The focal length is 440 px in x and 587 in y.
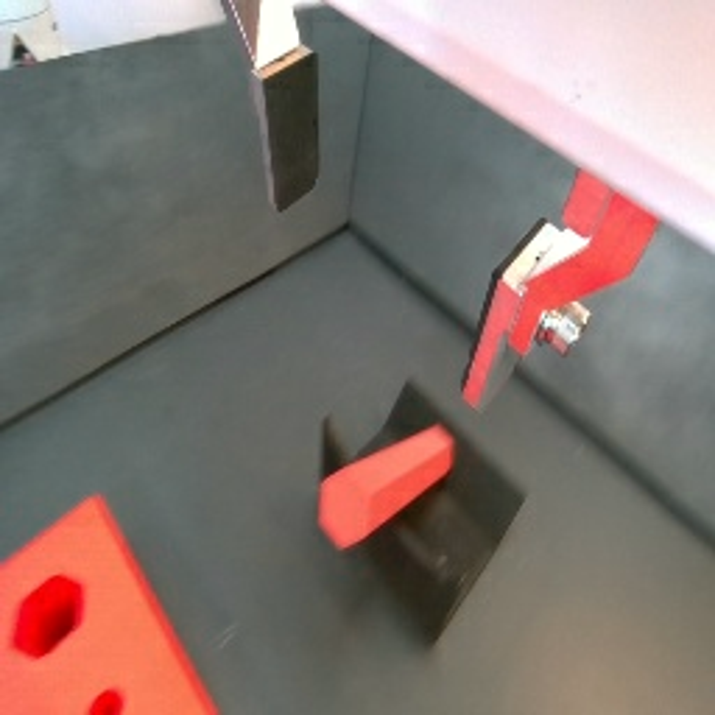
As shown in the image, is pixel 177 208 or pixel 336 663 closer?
pixel 336 663

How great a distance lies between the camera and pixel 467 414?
1.370 ft

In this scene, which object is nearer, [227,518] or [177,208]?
[227,518]

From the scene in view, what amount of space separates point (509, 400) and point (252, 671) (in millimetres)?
292

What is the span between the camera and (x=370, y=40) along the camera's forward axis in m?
0.58

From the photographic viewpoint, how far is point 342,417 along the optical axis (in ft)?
1.32

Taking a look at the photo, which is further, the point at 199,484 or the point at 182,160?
the point at 182,160

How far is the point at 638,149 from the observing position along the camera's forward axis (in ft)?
0.21

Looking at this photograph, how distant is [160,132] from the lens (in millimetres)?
438

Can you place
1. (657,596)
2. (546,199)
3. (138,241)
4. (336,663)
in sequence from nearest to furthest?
(336,663) → (657,596) → (138,241) → (546,199)

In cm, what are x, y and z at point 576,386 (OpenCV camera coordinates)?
(21.8, 1.9, 41.7)

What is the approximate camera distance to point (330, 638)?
29.9 centimetres

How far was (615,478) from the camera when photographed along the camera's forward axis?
0.39 meters

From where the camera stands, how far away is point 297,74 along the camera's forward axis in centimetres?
12.0

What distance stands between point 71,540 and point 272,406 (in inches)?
6.96

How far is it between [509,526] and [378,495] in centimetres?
14.9

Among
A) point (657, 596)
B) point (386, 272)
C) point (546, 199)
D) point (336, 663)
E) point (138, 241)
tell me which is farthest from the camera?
point (386, 272)

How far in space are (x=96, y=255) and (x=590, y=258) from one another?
42.9 centimetres

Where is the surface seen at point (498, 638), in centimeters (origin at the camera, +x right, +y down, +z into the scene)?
(10.6, 14.7, 30.7)

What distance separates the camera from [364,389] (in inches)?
16.71

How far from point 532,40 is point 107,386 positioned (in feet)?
1.38

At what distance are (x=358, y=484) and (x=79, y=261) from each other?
32.4 centimetres

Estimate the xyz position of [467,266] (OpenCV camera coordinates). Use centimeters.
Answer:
(13.1, -7.8, 48.2)
